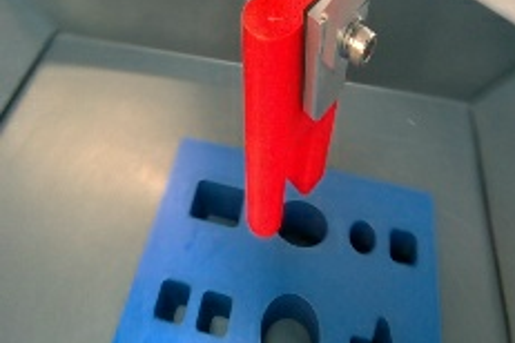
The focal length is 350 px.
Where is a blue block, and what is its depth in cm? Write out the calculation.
Pixel: (203, 341)
Edge pixels: (132, 286), (435, 286)
Size in pixels = 435 - 132 = 303 px
Physical size ≈ 23.0 cm
Depth = focal length * physical size / size in pixels = 350 * 23.0 / 303 = 26.6 cm
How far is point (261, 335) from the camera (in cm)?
25.9
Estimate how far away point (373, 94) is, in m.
0.42
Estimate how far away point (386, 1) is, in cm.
37.0
